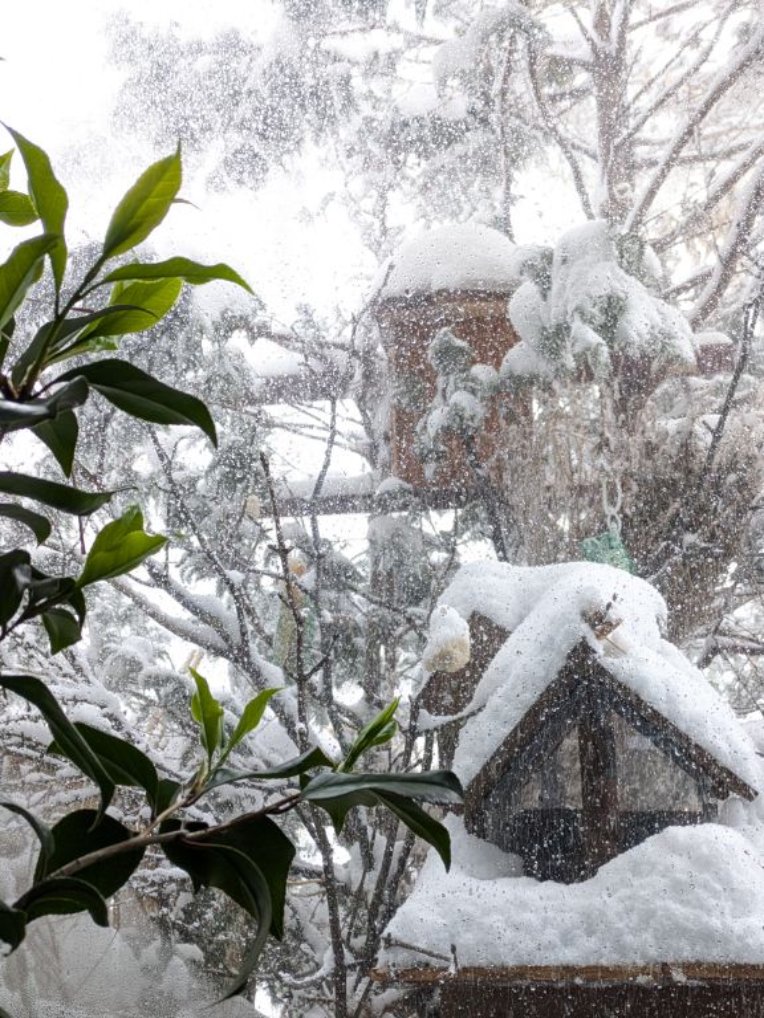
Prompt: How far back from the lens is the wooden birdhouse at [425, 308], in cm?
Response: 206.9 centimeters

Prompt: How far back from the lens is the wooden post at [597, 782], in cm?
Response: 129.7 centimeters

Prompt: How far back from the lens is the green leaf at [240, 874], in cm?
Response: 72.7 centimeters

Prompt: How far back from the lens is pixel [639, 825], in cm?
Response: 133.3 centimeters

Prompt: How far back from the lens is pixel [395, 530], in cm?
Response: 216.1 centimeters

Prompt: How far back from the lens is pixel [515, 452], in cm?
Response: 191.3 centimeters

